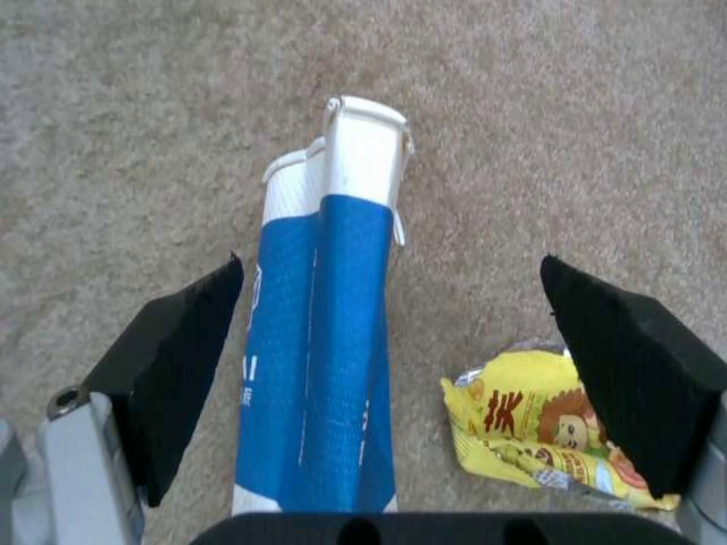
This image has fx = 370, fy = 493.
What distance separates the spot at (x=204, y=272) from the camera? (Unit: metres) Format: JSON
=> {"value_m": 0.177}
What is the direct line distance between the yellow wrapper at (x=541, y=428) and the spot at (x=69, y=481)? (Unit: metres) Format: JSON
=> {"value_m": 0.180}
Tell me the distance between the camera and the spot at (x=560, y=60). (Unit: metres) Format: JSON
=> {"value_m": 0.283}
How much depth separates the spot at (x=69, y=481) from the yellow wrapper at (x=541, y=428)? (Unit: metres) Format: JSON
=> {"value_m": 0.120}
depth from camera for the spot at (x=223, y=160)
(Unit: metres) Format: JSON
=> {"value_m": 0.196}
